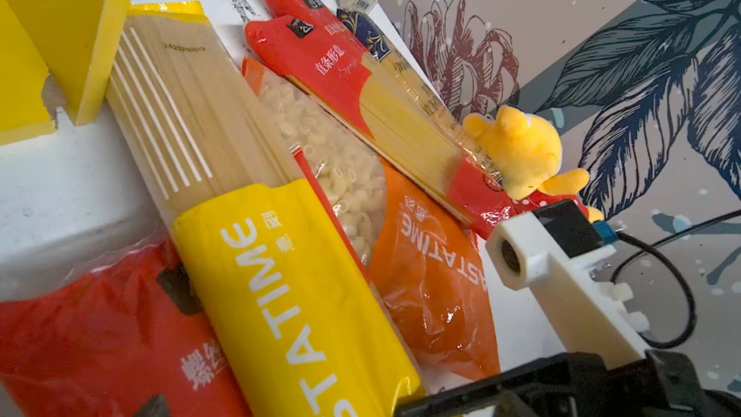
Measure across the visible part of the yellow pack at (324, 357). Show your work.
Real size ≈ 7.5 cm
Edges: (245, 395), (391, 327)
Size in pixels = √((391 - 245)² + (395 - 327)²) = 161 px
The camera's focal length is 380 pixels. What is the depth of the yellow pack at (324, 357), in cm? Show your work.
Distance from the camera = focal length · real size / size in pixels = 380 · 7.5 / 161 = 17.7 cm
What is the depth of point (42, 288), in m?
0.18
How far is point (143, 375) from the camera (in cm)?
15.2
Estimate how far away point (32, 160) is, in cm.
20.4
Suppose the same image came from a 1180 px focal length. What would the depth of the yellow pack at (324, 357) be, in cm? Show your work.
Distance from the camera = focal length · real size / size in pixels = 1180 · 7.5 / 161 = 55.0 cm
